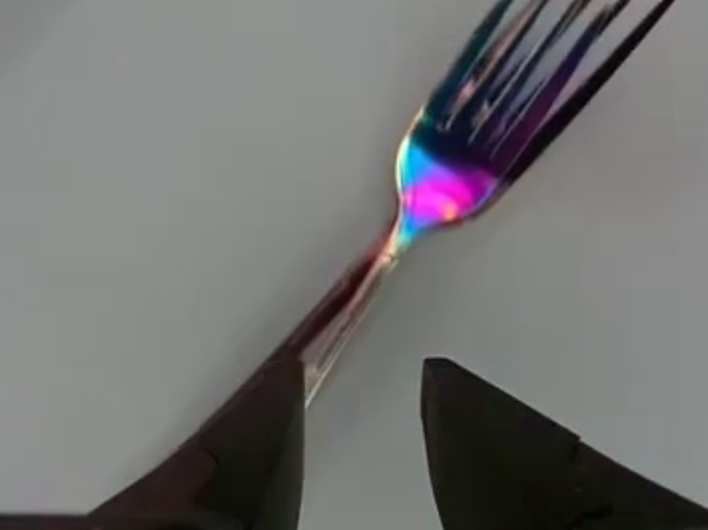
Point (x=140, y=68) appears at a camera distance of 0.159m.
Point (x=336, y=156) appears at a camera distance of 0.158m.
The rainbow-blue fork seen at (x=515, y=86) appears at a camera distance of 0.157m.
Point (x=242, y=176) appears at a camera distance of 0.159m.
